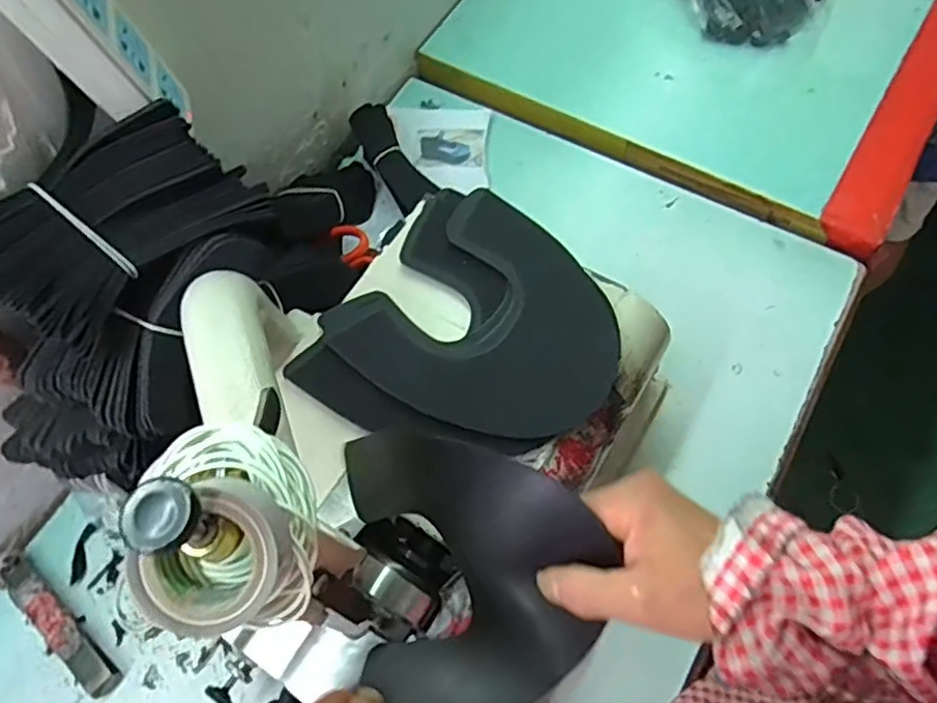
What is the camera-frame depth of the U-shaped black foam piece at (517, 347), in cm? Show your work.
Edge pixels: (446, 219), (604, 401)
True span across the line of sight ≈ 17.3 cm
Span in pixels = sqrt((604 - 446)^2 + (401 - 219)^2) = 241 px
Focal length ≈ 630 px
Distance = focal length * true span / span in pixels = 630 * 17.3 / 241 = 45.2 cm
